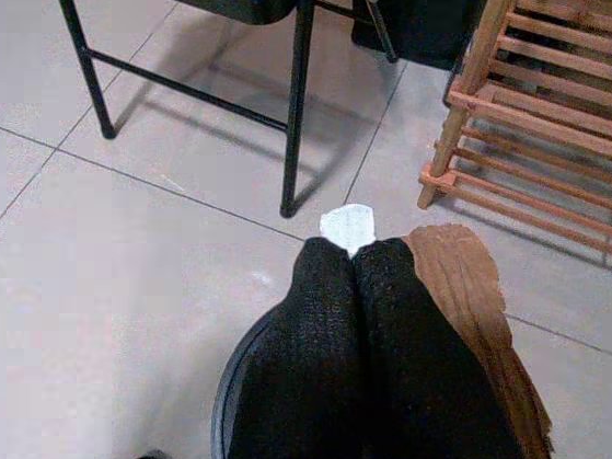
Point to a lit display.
The camera can't see the lit display from here.
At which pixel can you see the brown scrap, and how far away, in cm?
<471, 291>, 12.1 cm
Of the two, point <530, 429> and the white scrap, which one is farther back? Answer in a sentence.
The white scrap lies farther out.
